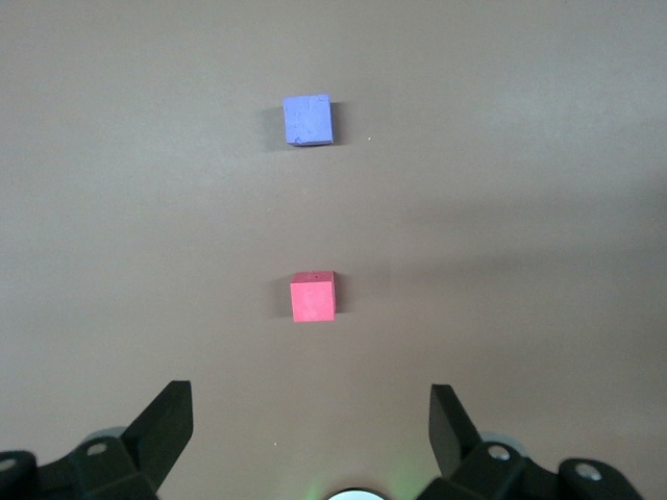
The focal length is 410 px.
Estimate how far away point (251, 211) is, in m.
0.617
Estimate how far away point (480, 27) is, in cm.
55.8
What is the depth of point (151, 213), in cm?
62.0
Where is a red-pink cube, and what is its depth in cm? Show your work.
Pixel: (313, 297)
Edges: (312, 272), (314, 321)
Size in the image = √((314 − 312)² + (321 − 272)²) = 49 px
Real size ≈ 7.3 cm
Depth = focal length × real size / size in the image = 410 × 7.3 / 49 = 61.1 cm
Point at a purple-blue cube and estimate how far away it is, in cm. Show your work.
Pixel: (309, 120)
Edges: (306, 96), (310, 145)
Size in the image = √((310 − 306)² + (145 − 96)²) = 49 px
Real size ≈ 6.2 cm
Depth = focal length × real size / size in the image = 410 × 6.2 / 49 = 51.9 cm
